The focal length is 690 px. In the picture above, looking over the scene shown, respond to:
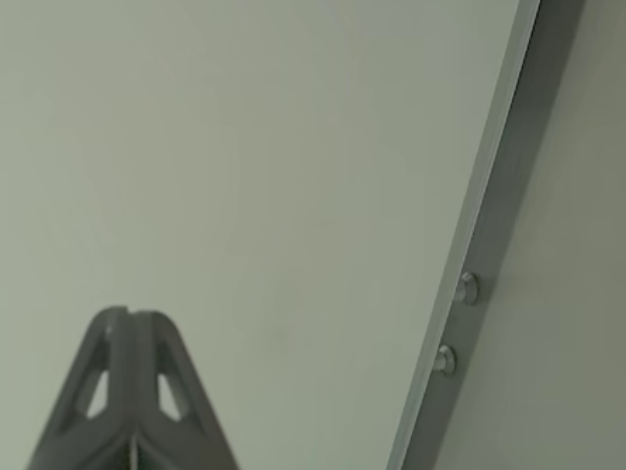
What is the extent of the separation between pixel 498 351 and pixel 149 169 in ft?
1.461

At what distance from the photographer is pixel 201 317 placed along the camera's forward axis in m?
0.727

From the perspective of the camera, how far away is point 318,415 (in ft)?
2.738

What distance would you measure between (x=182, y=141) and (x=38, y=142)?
0.132m

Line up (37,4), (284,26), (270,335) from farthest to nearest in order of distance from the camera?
(270,335)
(284,26)
(37,4)

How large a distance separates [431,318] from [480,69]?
26.9 cm

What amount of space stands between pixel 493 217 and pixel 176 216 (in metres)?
0.373

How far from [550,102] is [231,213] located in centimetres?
33.2

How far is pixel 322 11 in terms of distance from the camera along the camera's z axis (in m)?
0.632

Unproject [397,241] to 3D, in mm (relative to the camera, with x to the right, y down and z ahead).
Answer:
(82, 8, 761)

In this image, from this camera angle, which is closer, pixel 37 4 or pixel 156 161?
pixel 37 4

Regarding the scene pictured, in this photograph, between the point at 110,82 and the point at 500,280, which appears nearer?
the point at 110,82

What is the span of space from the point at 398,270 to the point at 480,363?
0.176 m

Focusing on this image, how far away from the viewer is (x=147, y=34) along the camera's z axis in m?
0.588

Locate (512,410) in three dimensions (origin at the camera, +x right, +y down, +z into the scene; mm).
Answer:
(207, 190, 819)

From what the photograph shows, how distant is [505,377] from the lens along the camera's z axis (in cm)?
82.8

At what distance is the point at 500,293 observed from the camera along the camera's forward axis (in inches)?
33.11

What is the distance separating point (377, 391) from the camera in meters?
0.845

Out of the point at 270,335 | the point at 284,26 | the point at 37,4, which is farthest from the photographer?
the point at 270,335

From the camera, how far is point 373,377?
83.5 cm

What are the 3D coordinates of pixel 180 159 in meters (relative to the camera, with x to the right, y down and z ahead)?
(-0.121, -0.070, 0.646)

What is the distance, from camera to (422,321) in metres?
0.818

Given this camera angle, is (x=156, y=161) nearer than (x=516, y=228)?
Yes
